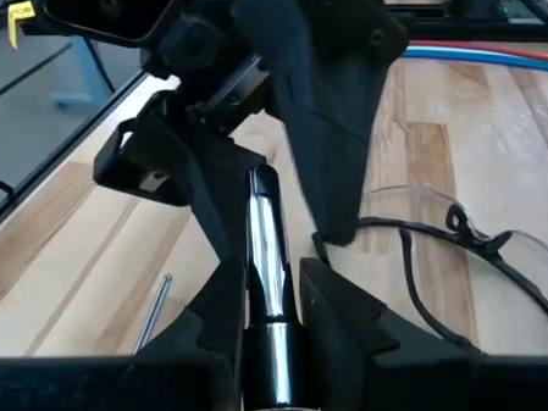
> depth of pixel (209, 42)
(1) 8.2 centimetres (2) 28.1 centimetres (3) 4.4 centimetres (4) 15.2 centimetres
4
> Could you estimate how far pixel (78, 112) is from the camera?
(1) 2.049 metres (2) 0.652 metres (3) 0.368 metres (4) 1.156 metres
1
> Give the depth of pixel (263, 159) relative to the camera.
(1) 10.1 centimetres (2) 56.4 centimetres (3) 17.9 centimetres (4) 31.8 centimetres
3
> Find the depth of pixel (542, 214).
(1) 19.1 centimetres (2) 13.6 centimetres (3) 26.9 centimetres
3
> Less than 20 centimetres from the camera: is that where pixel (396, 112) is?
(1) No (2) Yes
1
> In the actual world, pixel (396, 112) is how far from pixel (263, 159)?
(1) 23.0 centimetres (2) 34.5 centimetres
1
